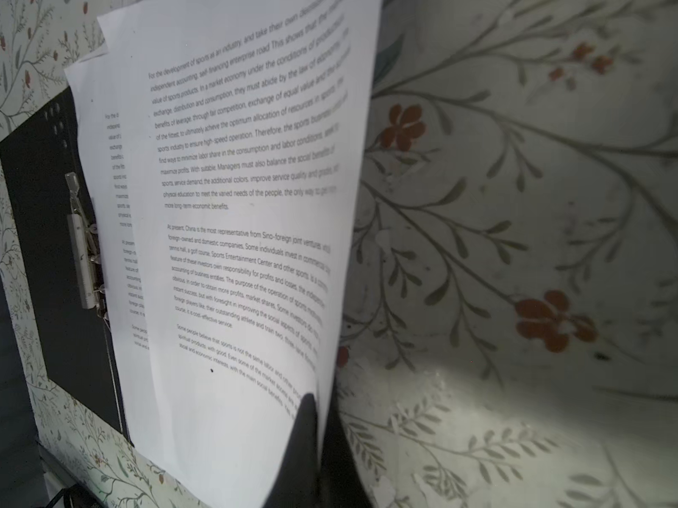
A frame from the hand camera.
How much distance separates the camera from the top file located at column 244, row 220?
14.1 cm

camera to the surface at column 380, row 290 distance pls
11.7 cm

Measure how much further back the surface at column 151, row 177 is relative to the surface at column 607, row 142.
9.4 cm

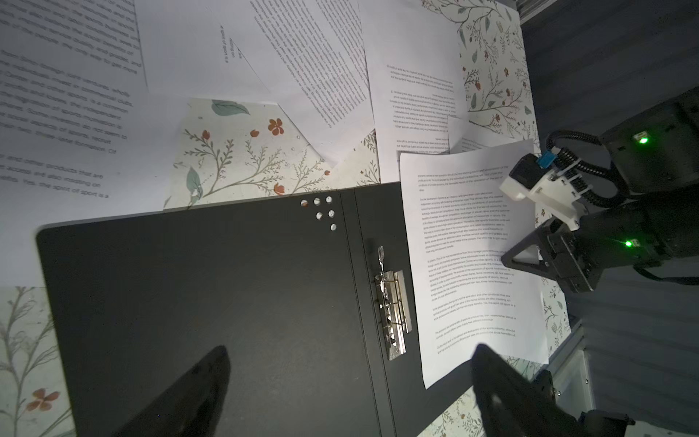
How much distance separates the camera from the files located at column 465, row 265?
39.3 cm

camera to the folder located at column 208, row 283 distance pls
21.2 cm

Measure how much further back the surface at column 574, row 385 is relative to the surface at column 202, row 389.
49.1 cm

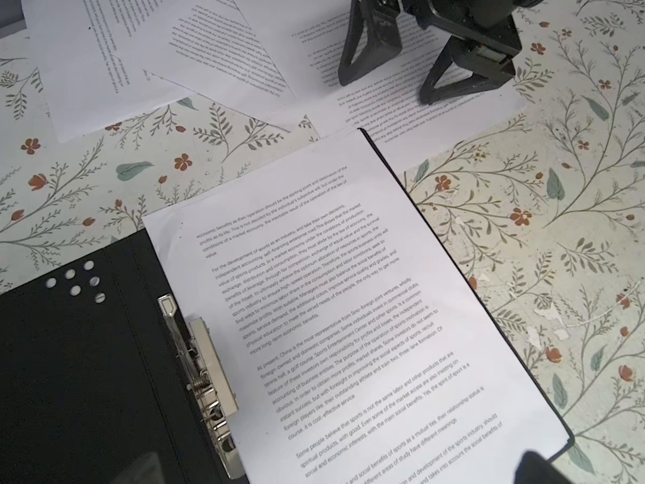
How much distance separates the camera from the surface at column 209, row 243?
30.8 cm

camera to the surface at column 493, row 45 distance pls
26.6 cm

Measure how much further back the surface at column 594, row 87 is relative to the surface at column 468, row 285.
8.8 cm

